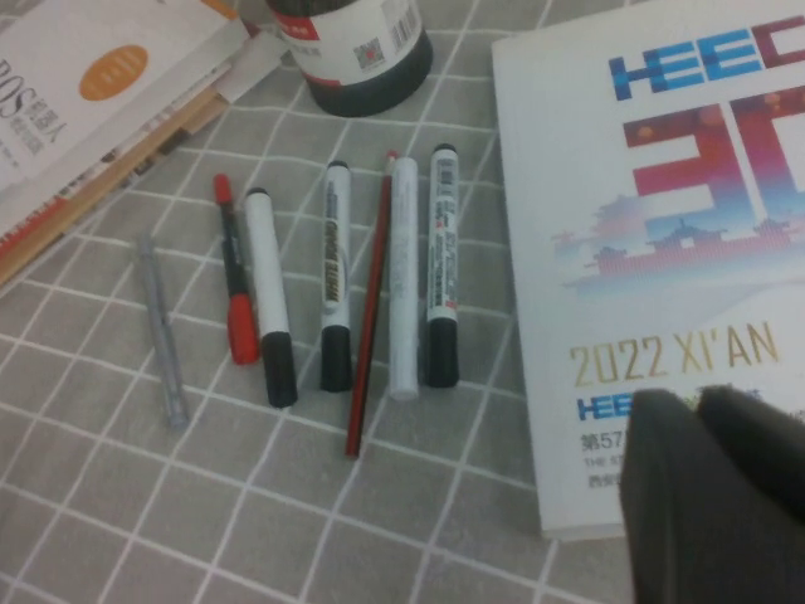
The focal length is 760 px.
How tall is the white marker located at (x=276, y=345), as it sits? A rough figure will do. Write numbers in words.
Two centimetres
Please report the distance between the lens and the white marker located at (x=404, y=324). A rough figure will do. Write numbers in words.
Thirty-seven centimetres
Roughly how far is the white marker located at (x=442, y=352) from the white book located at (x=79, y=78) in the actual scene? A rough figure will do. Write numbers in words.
Thirty-two centimetres
